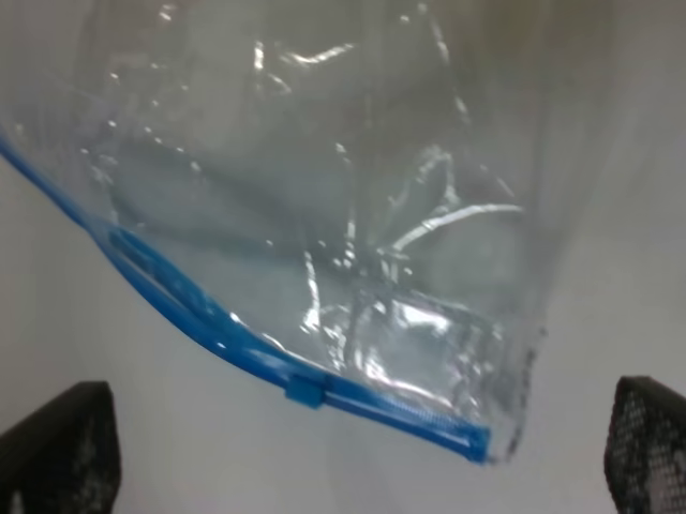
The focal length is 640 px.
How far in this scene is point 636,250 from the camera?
160mm

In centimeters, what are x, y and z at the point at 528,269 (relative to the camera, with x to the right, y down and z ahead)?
(5.1, 0.2, 17.6)

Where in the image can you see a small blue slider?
(304,394)

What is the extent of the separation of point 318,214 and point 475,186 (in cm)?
6.1

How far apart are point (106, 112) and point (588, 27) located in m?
0.224

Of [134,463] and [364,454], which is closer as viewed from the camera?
[364,454]

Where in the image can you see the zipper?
(193, 304)

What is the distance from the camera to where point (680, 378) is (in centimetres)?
15.4

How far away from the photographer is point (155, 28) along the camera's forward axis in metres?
0.282

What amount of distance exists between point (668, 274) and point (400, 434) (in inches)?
3.62

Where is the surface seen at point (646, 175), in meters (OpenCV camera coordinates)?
(0.074, -0.021, 0.158)

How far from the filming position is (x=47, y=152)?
0.341 meters

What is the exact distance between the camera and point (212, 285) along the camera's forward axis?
261 mm

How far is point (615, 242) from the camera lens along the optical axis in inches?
6.40

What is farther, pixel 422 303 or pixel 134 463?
pixel 134 463

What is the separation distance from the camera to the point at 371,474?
0.211 m

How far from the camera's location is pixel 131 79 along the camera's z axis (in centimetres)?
29.5
